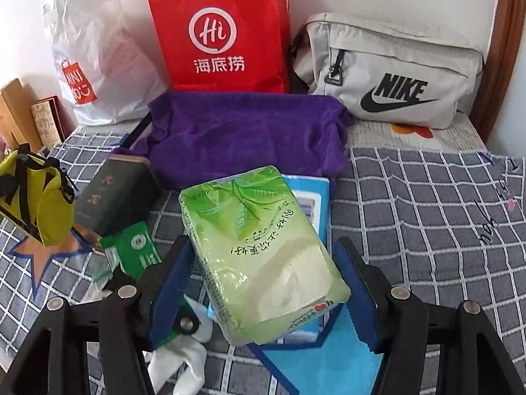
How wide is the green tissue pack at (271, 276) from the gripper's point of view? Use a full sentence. The span of the green tissue pack at (271, 276) from edge to edge is 51 millimetres.
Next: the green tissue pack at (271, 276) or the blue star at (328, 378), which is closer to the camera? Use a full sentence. The nearer to the camera, of the green tissue pack at (271, 276) and the blue star at (328, 378), is the green tissue pack.
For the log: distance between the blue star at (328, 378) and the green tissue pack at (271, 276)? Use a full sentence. The distance separating the blue star at (328, 378) and the green tissue pack at (271, 276) is roughly 170 millimetres.
